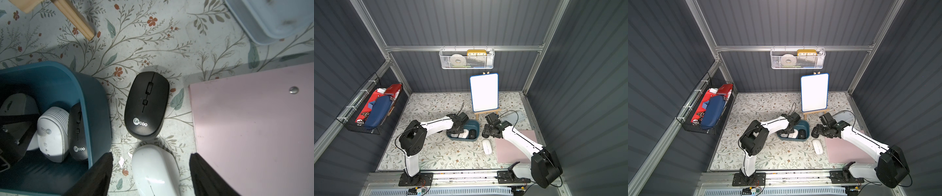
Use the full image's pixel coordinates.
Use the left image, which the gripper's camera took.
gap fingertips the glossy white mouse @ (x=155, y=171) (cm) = 8
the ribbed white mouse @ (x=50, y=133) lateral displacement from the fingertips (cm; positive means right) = -17
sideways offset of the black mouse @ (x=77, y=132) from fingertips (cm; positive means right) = -12
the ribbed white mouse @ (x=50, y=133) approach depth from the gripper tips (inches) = 3
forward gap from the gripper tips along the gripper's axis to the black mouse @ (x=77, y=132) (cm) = 7
